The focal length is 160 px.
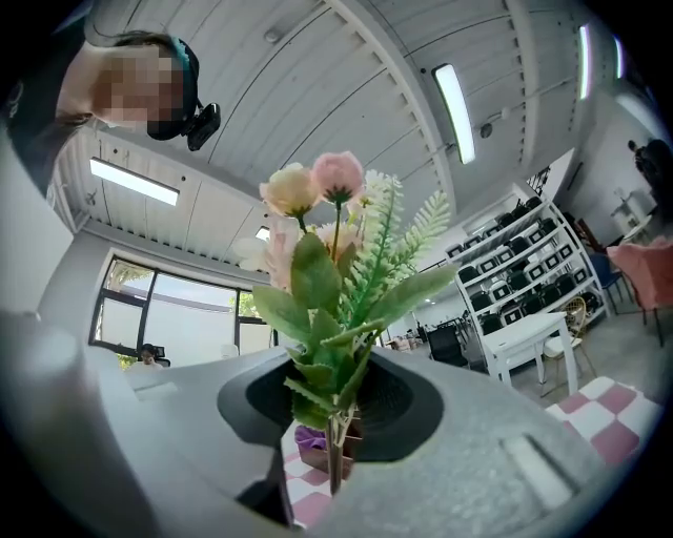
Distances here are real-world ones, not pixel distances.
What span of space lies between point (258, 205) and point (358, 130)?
4.591ft

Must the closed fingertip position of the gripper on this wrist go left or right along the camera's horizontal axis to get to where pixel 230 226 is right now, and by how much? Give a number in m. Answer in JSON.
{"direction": "left", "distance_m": 1.533}

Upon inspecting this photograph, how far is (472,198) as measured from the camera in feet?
7.745

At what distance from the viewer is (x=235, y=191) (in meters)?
1.502

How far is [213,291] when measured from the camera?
2782 millimetres

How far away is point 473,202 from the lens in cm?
234.3

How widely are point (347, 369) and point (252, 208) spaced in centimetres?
232.7

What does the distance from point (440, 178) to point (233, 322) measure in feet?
14.582

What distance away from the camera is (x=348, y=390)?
68mm

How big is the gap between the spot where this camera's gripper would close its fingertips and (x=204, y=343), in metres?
3.408

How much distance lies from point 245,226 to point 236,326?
2016 mm

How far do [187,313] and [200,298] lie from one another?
378 mm

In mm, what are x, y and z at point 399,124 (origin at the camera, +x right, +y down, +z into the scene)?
(720, -1530, 1314)

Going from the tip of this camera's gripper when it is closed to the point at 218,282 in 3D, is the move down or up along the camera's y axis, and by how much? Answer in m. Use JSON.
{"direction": "down", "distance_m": 0.298}

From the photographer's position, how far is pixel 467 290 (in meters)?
1.893

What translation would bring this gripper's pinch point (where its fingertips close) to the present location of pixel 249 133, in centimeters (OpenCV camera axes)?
(-80.3, -133.6, 107.5)

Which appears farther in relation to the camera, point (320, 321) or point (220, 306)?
point (220, 306)

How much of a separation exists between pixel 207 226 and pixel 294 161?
1642 mm

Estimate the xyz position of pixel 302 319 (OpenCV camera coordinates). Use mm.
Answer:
(-19, 35, 97)

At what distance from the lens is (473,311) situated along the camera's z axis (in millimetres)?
1636

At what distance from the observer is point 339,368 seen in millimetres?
78

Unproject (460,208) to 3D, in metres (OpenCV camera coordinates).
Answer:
(2.474, -1.101, 2.508)

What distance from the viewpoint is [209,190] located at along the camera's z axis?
5.132 feet

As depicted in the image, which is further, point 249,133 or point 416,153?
point 416,153

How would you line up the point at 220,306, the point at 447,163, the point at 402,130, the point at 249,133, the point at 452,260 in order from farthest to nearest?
the point at 220,306 → the point at 452,260 → the point at 447,163 → the point at 402,130 → the point at 249,133

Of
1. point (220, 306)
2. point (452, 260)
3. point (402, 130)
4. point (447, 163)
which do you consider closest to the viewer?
point (402, 130)

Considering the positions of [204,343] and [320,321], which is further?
[204,343]
